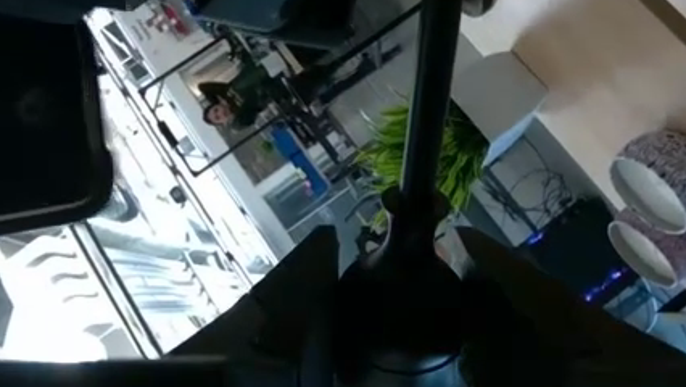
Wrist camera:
Depth-wise, of the point at x=646, y=173 and the point at x=614, y=129, the nearer is the point at x=646, y=173.
The stem at x=430, y=110 has a depth from the camera of 7.6 cm.
The point at x=424, y=84 lies at roughly 7.4 cm from the camera.
The point at x=158, y=303 has a depth from the camera of 367.5 cm.
Measured in 3D, the distance from the point at x=327, y=284 to the stem at x=430, y=110 is 3.0 cm.
The point at x=327, y=284 is at a depth of 8.0 cm.
The point at x=221, y=65 has a depth from the camera of 357.0 cm.
From where the picture was taken, the point at x=252, y=147 is about 357.3 cm away.
